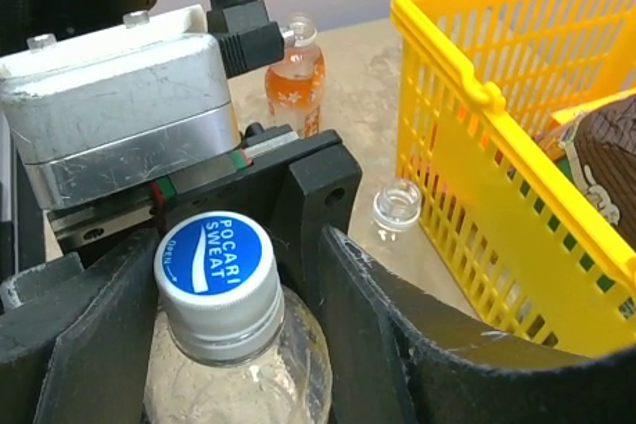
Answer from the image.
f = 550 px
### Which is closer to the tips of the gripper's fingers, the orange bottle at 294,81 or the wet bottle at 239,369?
wet bottle

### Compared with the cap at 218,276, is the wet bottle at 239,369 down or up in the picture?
down

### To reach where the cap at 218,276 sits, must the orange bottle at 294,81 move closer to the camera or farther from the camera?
closer

